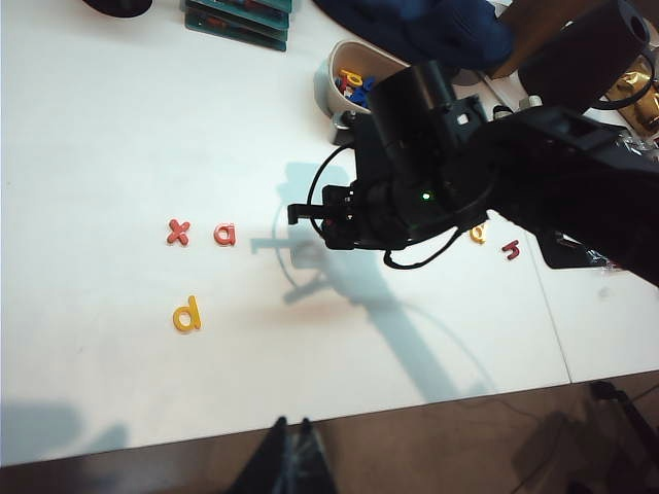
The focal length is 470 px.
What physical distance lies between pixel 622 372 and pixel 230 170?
0.602 m

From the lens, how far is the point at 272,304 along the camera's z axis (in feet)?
1.585

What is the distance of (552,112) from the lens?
0.275 metres

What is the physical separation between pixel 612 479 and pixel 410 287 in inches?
56.82

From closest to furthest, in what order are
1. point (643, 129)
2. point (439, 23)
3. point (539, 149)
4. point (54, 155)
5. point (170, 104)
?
point (539, 149) → point (54, 155) → point (170, 104) → point (439, 23) → point (643, 129)

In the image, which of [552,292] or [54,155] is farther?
[552,292]

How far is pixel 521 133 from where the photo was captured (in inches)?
10.17

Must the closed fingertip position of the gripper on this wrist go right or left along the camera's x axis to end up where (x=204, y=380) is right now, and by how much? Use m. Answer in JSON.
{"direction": "left", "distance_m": 0.113}

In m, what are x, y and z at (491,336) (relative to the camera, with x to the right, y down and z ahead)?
(0.193, 0.110, 0.590)

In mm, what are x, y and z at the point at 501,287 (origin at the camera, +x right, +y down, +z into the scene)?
(220, 53, 629)

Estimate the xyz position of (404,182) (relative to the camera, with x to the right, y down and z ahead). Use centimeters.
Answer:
(4.7, -4.7, 33.2)

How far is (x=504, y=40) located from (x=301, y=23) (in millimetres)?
309

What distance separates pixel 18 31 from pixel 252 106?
0.249 meters

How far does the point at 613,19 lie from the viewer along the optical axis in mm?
727

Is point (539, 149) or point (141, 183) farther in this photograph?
point (141, 183)

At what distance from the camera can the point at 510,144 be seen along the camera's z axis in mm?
260

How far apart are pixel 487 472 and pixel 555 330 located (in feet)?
2.943

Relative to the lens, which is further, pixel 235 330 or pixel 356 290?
pixel 356 290

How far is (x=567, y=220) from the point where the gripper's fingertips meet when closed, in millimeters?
210

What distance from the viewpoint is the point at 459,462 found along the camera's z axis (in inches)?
52.14

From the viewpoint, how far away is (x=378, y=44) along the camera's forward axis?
69.5 centimetres

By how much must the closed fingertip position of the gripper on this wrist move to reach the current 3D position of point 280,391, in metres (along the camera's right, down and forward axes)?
(-0.047, 0.101, 0.358)

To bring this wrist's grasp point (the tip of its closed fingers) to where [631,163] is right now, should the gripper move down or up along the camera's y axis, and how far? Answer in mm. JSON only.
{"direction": "up", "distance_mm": 82}

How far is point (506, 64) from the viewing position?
2.528 ft

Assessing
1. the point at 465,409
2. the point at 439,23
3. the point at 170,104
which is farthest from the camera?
the point at 465,409

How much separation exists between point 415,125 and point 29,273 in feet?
1.130

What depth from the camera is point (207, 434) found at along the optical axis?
0.412 metres
